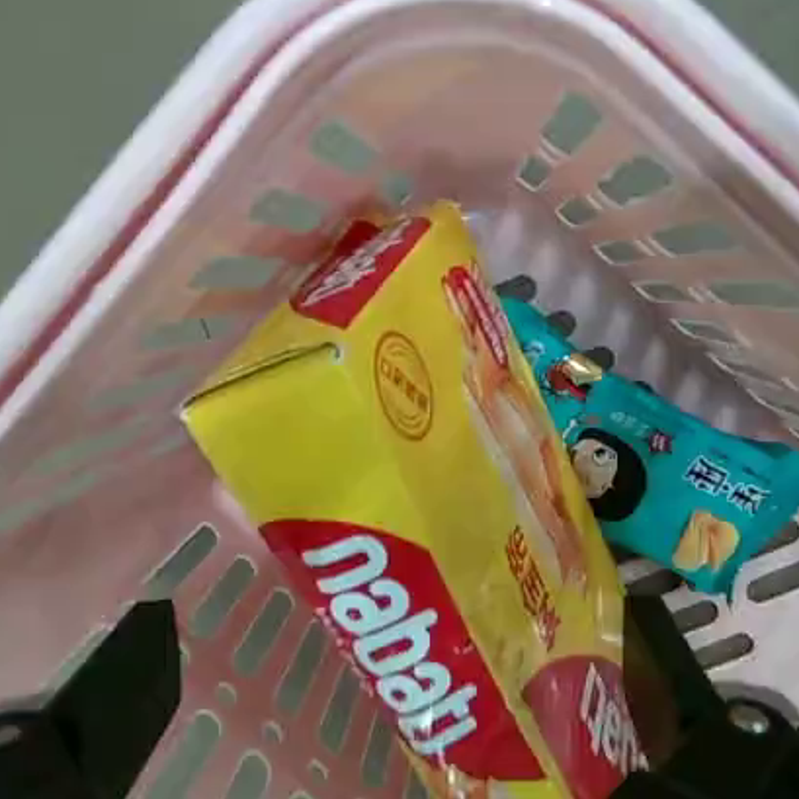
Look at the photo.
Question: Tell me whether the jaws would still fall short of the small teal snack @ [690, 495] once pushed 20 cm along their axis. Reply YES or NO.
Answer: NO.

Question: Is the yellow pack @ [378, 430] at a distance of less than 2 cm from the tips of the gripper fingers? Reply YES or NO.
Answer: NO.

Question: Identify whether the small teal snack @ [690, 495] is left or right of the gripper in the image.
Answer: Relative to the end effector, the small teal snack @ [690, 495] falls on the right.

